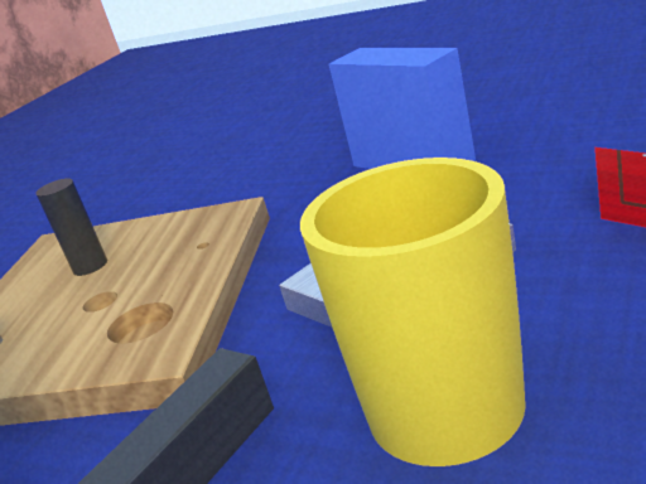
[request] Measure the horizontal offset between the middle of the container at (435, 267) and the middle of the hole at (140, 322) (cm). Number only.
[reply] 12.1
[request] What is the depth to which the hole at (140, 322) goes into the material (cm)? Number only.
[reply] 0.8
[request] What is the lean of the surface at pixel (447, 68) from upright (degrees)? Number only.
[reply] 0
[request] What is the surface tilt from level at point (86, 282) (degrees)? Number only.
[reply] 0
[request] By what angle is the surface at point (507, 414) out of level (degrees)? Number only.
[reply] 86
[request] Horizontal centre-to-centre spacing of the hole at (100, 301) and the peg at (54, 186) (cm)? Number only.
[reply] 3.8
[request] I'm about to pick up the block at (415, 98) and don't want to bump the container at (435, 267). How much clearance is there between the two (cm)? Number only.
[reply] 12.8
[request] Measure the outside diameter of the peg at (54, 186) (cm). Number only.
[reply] 1.6
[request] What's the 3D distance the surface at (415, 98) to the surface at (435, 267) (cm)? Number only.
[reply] 18.5
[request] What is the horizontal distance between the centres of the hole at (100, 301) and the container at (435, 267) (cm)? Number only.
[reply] 15.2
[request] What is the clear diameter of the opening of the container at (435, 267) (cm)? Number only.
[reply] 4.3
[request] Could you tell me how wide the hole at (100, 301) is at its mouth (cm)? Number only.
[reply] 1.4
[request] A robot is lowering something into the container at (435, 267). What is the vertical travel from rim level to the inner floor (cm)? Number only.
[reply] 6.2
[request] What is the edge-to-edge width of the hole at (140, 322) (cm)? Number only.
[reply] 2.5
